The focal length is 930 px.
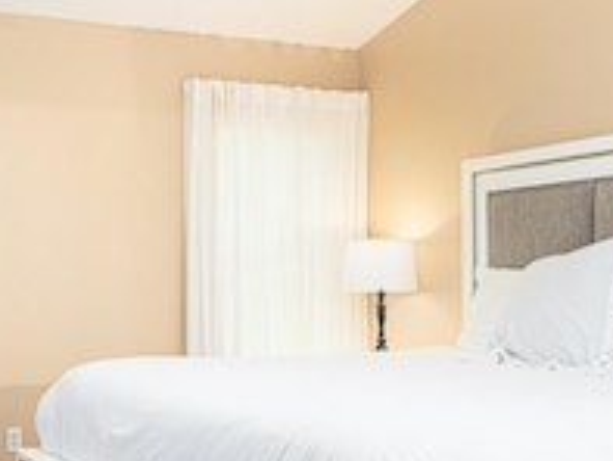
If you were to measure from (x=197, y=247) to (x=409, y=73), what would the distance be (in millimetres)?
1405

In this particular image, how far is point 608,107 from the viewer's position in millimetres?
4015

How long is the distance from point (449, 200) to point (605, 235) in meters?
1.02

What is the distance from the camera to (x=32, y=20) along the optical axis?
169 inches

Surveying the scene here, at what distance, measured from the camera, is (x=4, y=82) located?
4197 millimetres

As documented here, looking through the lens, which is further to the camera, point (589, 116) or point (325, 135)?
point (325, 135)

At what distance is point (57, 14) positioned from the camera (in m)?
4.31

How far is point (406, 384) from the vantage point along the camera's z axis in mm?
2778

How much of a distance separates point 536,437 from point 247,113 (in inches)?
121

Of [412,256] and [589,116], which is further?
[412,256]

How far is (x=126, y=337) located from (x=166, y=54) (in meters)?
1.43

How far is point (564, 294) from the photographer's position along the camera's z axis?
3522 millimetres

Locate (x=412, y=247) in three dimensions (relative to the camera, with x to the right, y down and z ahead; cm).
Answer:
(49, 10, 489)

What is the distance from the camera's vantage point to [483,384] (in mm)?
2813

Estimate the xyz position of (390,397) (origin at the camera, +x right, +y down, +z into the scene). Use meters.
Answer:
(0.20, 0.44, 2.49)

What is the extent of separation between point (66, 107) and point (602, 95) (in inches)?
90.8

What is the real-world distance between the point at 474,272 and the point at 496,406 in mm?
2182

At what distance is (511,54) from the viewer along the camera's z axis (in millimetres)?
4434

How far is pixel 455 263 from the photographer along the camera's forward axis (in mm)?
4696

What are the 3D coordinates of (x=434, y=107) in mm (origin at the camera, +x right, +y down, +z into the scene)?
(584, -595, 4837)
